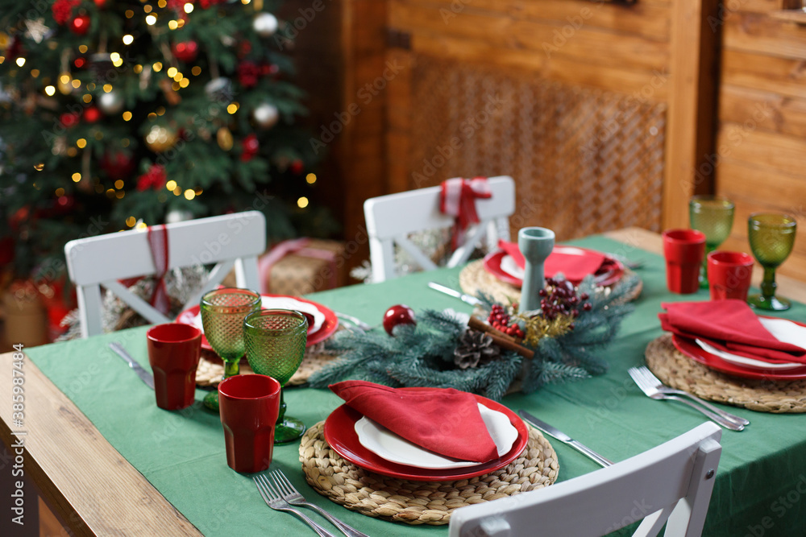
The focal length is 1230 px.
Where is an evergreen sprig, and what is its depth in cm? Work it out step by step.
Location: (492, 377)
Endpoints: (309, 379), (616, 331)
Span in pixels = sqrt((616 - 309)^2 + (379 - 331)^2) = 311 px
Actual span: about 49.5 cm
Distance = focal length * actual span / span in pixels = 1230 * 49.5 / 311 = 195.8 cm
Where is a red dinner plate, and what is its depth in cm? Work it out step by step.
Location: (384, 467)
Endpoints: (328, 443), (521, 451)
Span in pixels = sqrt((521 - 328)^2 + (451 - 443)^2) = 193 px
Actual span: about 26.2 cm
Distance = focal length * actual span / span in pixels = 1230 * 26.2 / 193 = 167.0 cm
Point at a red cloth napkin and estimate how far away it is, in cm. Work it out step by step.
Location: (424, 417)
Endpoints: (330, 385), (495, 444)
Span in pixels = sqrt((495 - 330)^2 + (444 - 385)^2) = 175 px
Actual span: about 24.3 cm
Distance = focal length * actual span / span in pixels = 1230 * 24.3 / 175 = 170.8 cm
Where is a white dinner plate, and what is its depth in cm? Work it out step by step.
Location: (426, 457)
Endpoints: (363, 446), (517, 436)
Span in pixels = sqrt((517 - 363)^2 + (446 - 436)^2) = 154 px
Actual span: about 20.9 cm
Distance = focal length * actual span / span in pixels = 1230 * 20.9 / 154 = 166.9 cm
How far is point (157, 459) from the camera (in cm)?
171.5
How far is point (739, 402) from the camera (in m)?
1.864
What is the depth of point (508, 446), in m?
1.676
